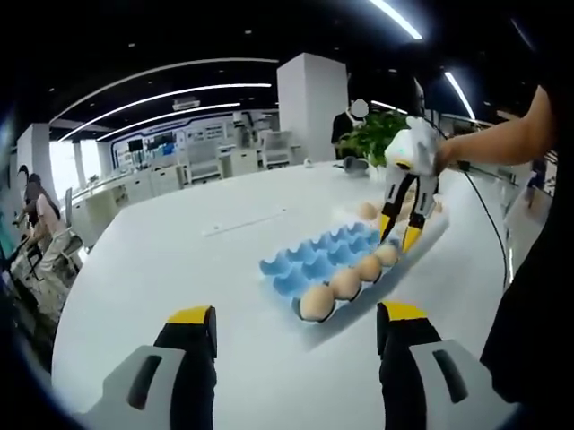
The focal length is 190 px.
For the blue egg tray at 318,255 versus the white tray at 432,226, the deeper object is the white tray.
From the lens, the round white table at 161,269 is about 319 millimeters away.
The range from the camera to the potted plant at 369,139 is 685 millimeters.
Out of point 271,90 and point 152,184, closest to the camera is point 152,184.
Of point 279,190 and point 263,313, the one in front from the camera's view is point 263,313.
The distance from the camera to point 300,158 comes out to 3265 millimeters.
Straight-line distance, the round white table at 161,269 to the white tray at 432,226: 660 millimeters.
